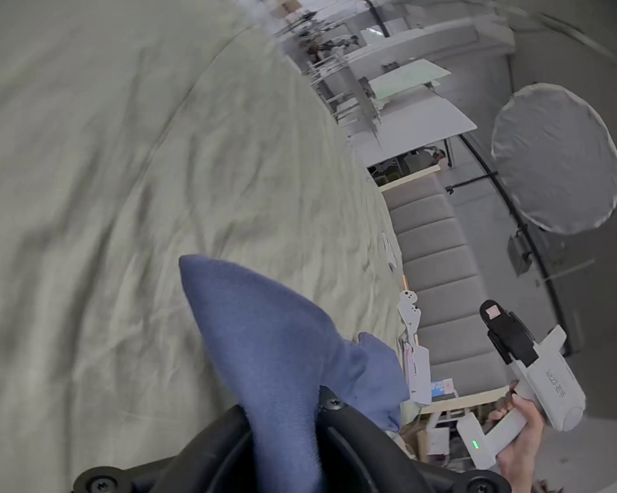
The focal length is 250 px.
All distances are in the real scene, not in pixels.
- What is the direct line distance between point column 195, row 110 and point column 397, row 205? Roughly is fine.
- 124 cm.
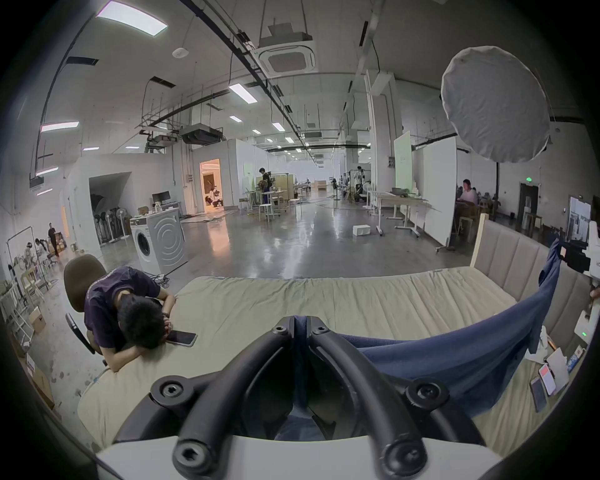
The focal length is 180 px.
- What is the direct line distance between point column 317, row 94 and point column 354, row 179? Roughly is fine.
- 371 cm.
